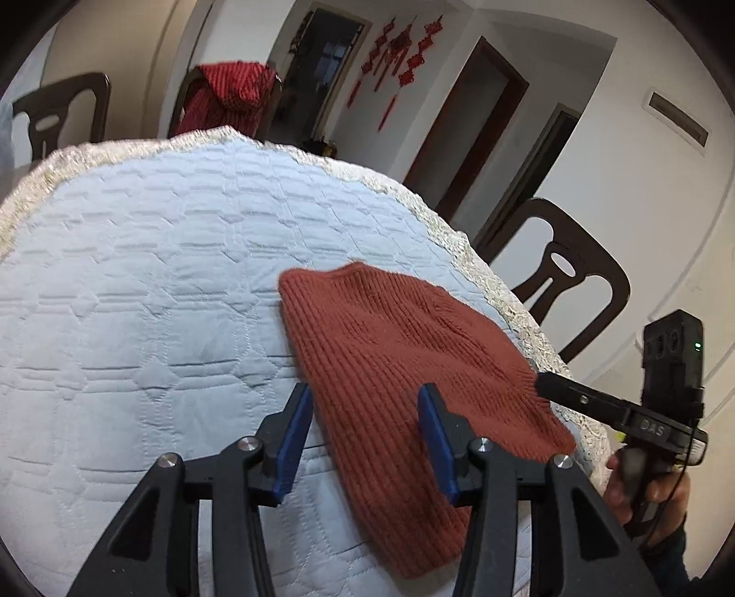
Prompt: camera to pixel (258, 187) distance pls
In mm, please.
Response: 318 mm

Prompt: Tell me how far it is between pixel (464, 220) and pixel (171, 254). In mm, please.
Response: 3064 mm

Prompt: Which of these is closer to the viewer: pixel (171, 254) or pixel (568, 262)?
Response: pixel (171, 254)

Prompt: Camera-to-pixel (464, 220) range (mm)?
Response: 2810 mm

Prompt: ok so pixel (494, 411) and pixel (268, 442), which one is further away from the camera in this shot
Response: pixel (494, 411)

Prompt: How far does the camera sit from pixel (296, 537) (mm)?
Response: 101 mm

